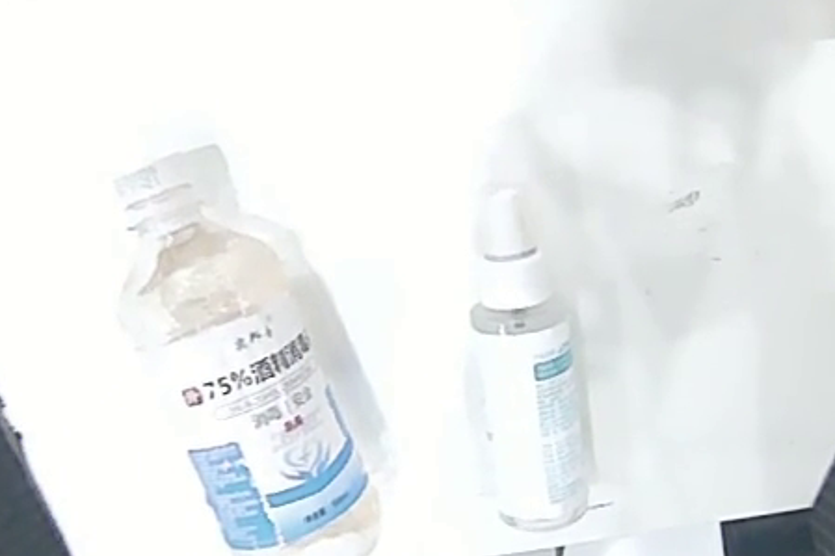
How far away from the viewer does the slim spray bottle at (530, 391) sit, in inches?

13.7 inches from the camera.

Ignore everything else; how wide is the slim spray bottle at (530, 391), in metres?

Around 0.044 metres, I'd say.

